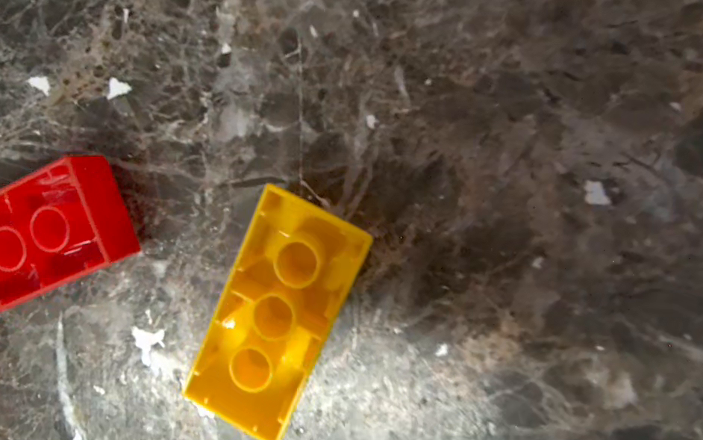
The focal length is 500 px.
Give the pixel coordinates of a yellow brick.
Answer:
(277, 313)

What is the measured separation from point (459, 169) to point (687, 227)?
0.063m

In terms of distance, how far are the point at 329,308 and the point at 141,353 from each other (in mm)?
76

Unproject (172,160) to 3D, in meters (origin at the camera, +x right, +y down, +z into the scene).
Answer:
(-0.059, -0.018, 0.158)

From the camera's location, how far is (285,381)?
14.1 cm

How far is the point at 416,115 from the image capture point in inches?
5.91

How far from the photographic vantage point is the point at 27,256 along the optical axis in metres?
0.144

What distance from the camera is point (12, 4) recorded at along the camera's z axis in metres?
0.156

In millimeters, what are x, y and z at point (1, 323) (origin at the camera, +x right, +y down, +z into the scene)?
(-127, 35, 171)

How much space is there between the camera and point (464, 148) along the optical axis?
15.0 centimetres

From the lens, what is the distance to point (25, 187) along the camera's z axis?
5.56 inches

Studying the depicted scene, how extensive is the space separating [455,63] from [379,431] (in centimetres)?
10.9

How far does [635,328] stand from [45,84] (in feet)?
0.646

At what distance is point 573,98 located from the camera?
14.6cm

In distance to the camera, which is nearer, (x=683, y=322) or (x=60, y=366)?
(x=683, y=322)

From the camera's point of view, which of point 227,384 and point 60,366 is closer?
point 227,384

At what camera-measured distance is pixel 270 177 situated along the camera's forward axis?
0.513ft
